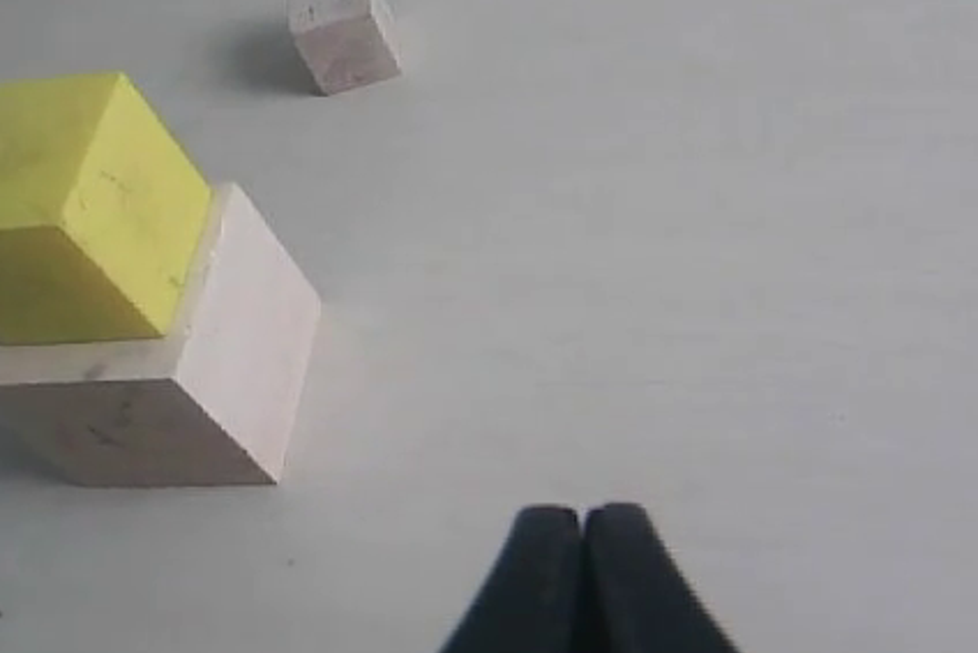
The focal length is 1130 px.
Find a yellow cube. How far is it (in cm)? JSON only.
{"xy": [51, 208], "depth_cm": 32.8}
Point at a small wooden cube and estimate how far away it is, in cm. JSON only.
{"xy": [185, 409], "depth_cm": 37.9}
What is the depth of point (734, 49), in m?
0.498
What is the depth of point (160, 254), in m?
0.371
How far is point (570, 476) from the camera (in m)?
0.398
